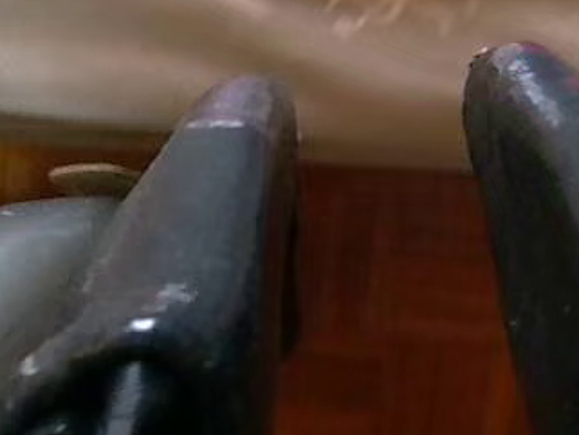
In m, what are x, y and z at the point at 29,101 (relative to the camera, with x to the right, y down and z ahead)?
(-0.097, -0.043, 0.277)

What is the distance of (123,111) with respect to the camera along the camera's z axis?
271 millimetres

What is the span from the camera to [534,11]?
0.232 meters

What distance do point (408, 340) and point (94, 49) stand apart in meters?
0.647

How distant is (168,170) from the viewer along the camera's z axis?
7.0 cm

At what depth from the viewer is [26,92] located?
0.906ft

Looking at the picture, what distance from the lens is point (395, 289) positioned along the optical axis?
2.729 ft

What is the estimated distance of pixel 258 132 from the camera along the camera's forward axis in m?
0.074

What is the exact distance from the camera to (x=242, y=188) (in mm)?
67

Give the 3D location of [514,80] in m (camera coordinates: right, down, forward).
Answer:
(0.025, -0.015, 0.078)

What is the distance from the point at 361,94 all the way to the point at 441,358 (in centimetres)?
63.7

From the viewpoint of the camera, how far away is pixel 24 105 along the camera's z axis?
27.8cm

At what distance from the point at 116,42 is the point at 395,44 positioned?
0.100 m

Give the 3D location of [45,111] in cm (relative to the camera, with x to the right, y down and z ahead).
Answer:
(-9.1, -4.0, 27.8)

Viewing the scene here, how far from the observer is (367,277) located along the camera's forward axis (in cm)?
83.4

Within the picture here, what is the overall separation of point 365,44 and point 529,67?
173 millimetres
